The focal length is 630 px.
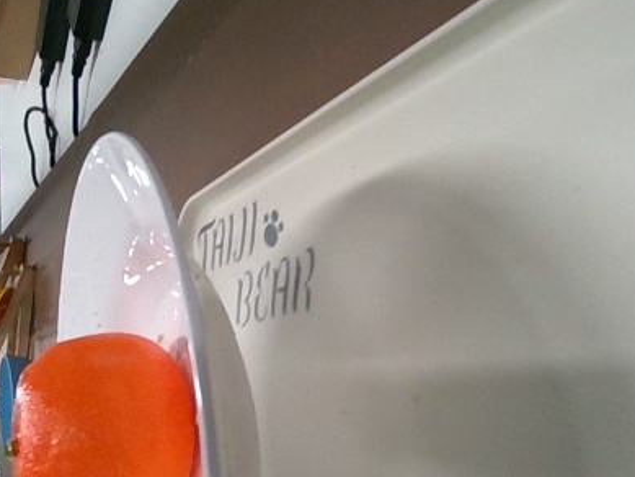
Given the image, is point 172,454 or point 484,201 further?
point 484,201

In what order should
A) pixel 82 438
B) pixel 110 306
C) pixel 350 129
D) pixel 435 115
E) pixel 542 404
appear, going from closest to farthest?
pixel 82 438
pixel 542 404
pixel 435 115
pixel 110 306
pixel 350 129

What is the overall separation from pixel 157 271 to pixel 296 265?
0.289 feet

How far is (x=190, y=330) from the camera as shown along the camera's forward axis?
14.0 centimetres

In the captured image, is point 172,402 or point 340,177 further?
point 340,177

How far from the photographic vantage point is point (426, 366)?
0.777 ft

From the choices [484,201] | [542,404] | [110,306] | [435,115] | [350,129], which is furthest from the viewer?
[350,129]

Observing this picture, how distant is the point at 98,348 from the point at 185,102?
0.305 metres

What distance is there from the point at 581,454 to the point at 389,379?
3.35 inches

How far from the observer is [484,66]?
8.95 inches

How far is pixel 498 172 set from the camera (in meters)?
0.218

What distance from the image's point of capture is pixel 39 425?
0.535ft

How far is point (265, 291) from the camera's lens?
339mm

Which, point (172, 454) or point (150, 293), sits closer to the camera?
point (172, 454)

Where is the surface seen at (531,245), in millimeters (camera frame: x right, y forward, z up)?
(67, 204, -3)

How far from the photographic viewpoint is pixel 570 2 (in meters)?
0.202

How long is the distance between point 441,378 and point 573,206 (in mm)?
77

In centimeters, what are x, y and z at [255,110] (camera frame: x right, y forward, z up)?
(-3.6, 36.8, 7.3)

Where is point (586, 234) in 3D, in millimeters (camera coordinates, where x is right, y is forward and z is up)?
(78, 189, 1)

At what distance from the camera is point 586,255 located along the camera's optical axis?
0.189 metres

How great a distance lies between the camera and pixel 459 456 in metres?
0.220

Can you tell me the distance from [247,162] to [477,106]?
0.507 feet

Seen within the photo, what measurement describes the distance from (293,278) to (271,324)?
0.104 ft
